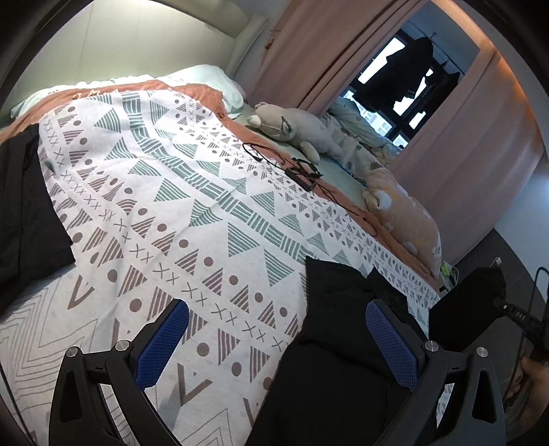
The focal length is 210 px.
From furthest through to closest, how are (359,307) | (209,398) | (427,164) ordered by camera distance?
(427,164), (359,307), (209,398)

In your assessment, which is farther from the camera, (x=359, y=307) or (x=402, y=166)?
(x=402, y=166)

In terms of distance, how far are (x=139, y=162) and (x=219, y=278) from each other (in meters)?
0.290

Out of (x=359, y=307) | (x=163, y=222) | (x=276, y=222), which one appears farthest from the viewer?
(x=276, y=222)

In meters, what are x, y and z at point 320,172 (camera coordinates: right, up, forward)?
(0.220, 0.316, 0.952)

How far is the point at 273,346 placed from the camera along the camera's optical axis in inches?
10.09

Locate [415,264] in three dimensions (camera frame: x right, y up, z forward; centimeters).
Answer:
(67.9, -12.5, 85.3)

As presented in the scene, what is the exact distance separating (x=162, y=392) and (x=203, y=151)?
0.517m

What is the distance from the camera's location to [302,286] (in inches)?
14.77

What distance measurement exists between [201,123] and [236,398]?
707 mm

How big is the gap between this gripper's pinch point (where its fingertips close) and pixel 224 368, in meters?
0.140

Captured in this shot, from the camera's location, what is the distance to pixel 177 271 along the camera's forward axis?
25.3 cm

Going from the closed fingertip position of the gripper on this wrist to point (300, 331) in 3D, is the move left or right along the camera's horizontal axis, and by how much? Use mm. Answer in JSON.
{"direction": "right", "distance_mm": 37}

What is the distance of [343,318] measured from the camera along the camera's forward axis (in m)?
0.331

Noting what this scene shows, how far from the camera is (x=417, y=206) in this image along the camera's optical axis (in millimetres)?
983

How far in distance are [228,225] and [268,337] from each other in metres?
0.202

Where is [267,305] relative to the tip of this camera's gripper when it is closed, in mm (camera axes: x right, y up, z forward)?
(-10, -65, 173)

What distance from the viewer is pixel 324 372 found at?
24.7cm

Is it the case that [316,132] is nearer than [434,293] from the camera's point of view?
No

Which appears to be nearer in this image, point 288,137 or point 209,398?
point 209,398

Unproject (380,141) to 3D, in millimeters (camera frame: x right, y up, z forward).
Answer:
(884, 806, 1467)

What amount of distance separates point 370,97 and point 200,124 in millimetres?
1524

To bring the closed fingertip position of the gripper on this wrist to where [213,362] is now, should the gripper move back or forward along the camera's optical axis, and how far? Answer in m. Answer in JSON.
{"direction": "forward", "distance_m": 0.064}

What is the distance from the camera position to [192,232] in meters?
0.311

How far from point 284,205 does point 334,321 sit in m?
0.302

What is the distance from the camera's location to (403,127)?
5.964 ft

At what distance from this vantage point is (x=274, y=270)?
0.362m
